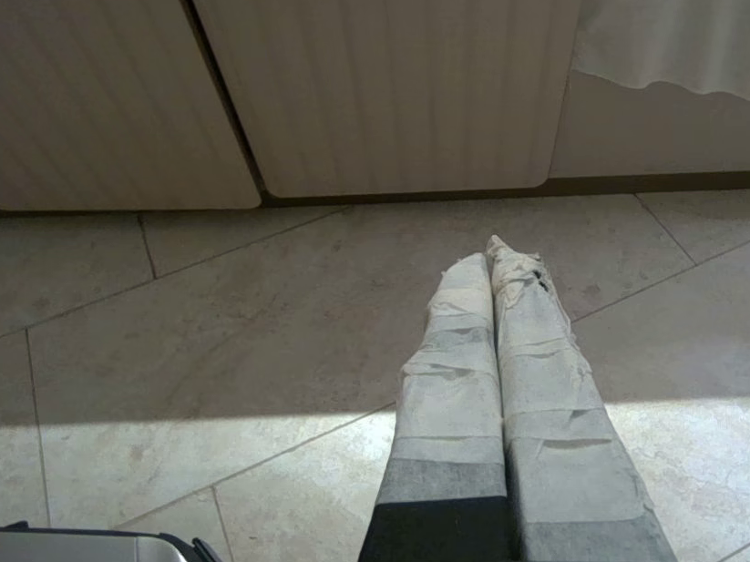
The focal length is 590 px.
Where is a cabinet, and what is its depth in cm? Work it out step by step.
Position in the image: (405, 80)
Opposite edges: (226, 84), (565, 84)
Span in the image = 565 − 226 = 339 px
Physical span ≈ 41.8 cm
Distance from the camera = focal length × physical span / span in the image = 590 × 41.8 / 339 = 72.7 cm
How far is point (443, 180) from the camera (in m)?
0.878
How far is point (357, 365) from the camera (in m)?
0.798
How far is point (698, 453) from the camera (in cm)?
72.6
